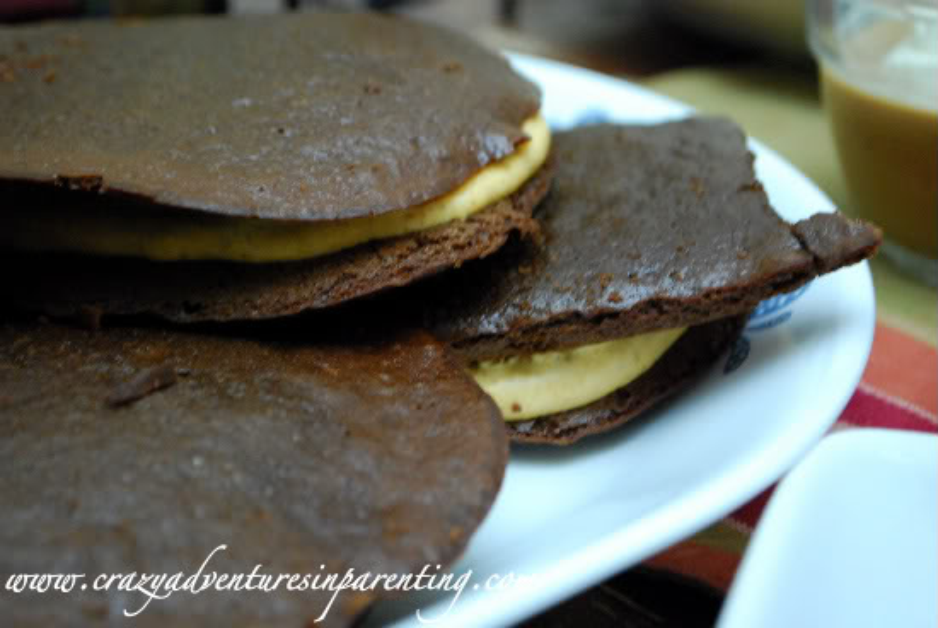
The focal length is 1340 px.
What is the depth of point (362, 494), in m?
0.183
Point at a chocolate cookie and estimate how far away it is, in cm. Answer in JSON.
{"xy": [636, 260], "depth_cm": 22.0}
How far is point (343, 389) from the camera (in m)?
0.201
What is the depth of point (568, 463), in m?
0.223
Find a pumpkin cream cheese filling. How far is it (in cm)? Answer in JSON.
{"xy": [272, 232], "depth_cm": 21.0}
